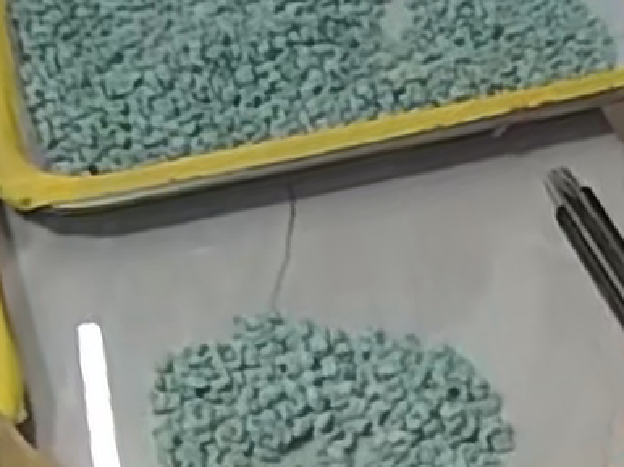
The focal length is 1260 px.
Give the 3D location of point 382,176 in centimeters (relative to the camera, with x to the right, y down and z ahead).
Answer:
(2.5, -2.0, 45.0)

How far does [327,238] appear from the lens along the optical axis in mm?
432

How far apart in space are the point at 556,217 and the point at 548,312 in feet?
0.14

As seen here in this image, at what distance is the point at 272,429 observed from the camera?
373 millimetres

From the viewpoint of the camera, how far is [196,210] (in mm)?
442

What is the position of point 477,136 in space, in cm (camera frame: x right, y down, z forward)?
(5.9, -3.5, 44.7)

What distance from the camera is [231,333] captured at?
0.40m

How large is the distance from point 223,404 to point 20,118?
15.2cm

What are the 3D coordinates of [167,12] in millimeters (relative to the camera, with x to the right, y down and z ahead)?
(-61, -93, 531)

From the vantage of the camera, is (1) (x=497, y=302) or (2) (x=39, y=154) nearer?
(1) (x=497, y=302)

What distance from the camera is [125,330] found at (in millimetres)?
406

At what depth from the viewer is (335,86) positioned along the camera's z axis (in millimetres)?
476

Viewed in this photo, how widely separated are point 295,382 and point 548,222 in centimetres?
11.0

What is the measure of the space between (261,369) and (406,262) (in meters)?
0.07

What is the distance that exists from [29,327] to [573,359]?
17.2 centimetres

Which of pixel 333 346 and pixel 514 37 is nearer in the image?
pixel 333 346

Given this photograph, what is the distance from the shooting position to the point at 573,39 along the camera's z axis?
1.634 feet

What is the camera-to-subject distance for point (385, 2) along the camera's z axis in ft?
1.73

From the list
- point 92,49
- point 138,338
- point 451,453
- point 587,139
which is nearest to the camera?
point 451,453

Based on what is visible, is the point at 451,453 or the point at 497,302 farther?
the point at 497,302

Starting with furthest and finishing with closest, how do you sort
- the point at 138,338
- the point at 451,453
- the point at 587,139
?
the point at 587,139 → the point at 138,338 → the point at 451,453

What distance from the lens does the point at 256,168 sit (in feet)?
1.42

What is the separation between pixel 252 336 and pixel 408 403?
0.06 m
